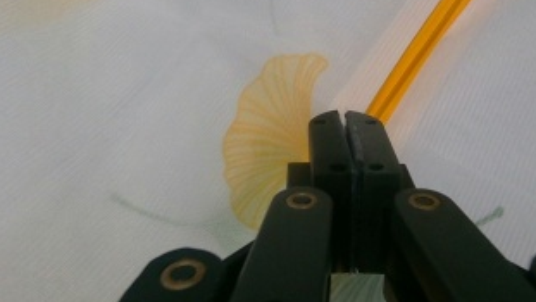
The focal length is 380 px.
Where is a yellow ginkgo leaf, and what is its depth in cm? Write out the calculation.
Location: (264, 140)
Endpoints: (250, 226), (285, 55)
Size in pixels = √((285 - 250)² + (226 - 55)²) = 175 px
Actual size ≈ 5.8 cm
Distance = focal length × actual size / size in pixels = 380 × 5.8 / 175 = 12.6 cm
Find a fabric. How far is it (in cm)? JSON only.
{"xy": [154, 61], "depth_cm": 12.5}
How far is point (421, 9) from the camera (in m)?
0.138
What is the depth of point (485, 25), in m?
0.138
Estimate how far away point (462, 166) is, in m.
0.120
